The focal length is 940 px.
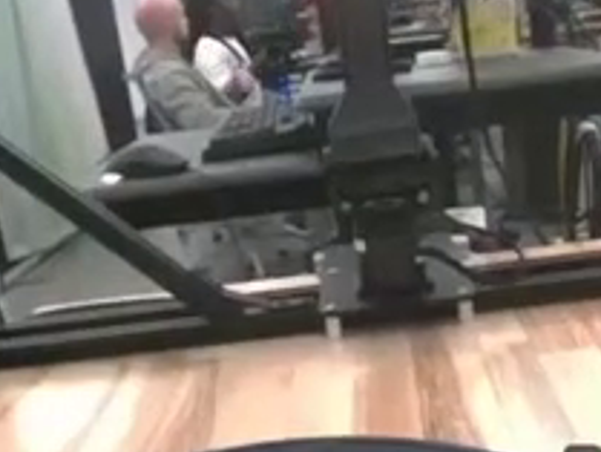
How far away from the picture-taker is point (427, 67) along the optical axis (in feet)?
4.474

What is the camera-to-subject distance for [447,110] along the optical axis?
1203 millimetres

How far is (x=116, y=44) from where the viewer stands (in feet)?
15.295

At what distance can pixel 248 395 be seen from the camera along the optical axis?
25.73 inches

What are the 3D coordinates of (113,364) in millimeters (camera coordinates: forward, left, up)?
(768, 151, -114)

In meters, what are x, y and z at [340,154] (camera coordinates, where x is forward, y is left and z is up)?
(0.726, -0.033, 0.054)

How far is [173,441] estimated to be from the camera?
59.4 centimetres

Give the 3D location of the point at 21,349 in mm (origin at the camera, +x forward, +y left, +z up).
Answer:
(786, 229, -104)

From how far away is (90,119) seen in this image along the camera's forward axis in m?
4.713

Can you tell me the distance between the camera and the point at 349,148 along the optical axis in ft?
2.381

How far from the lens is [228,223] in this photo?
4.188 ft

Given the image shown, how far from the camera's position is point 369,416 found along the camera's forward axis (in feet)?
1.935
